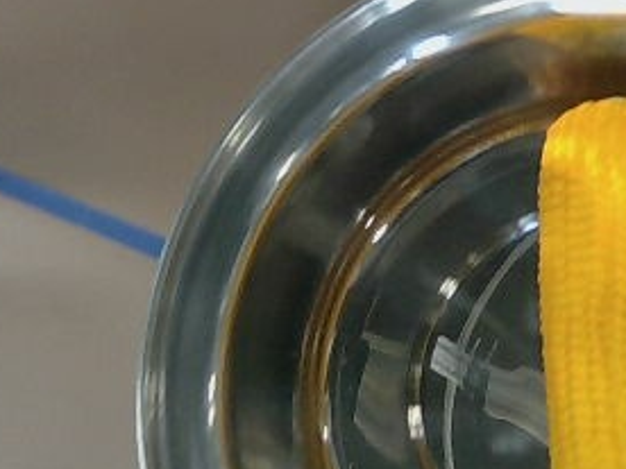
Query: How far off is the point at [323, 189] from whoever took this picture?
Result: The camera is 33.1 cm from the point at [323, 189].
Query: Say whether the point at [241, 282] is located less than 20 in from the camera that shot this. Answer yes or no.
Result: yes
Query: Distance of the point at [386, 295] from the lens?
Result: About 37.1 cm from the camera.
